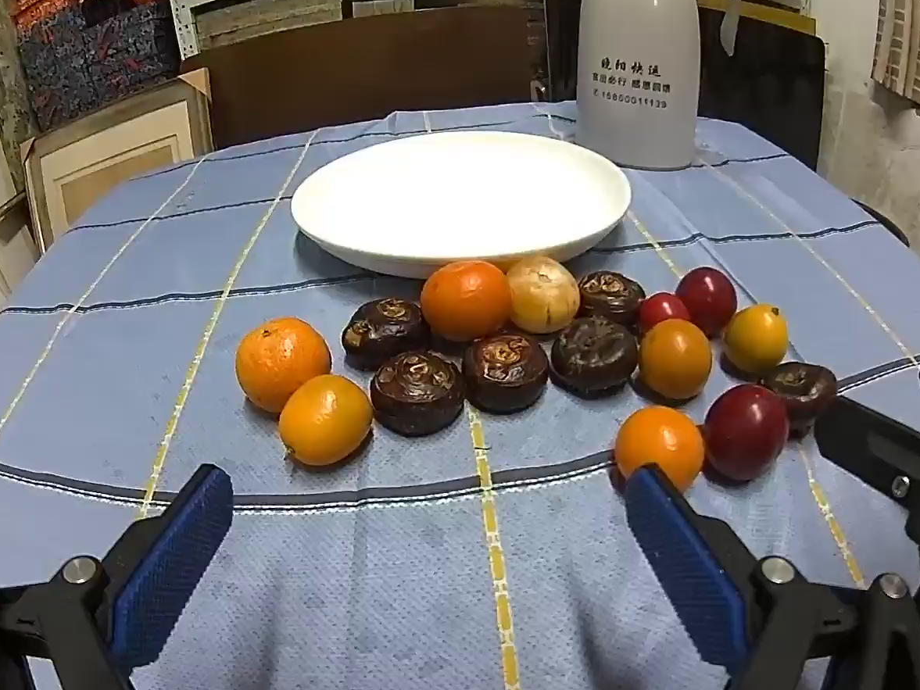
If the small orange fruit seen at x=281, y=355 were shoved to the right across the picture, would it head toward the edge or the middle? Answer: The middle.
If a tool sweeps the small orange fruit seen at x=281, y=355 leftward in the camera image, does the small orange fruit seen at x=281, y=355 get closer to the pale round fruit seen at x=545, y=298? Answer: No.
